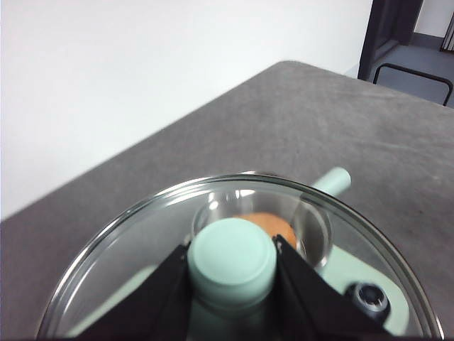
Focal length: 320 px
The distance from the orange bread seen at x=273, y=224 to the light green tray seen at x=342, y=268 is 0.039 meters.
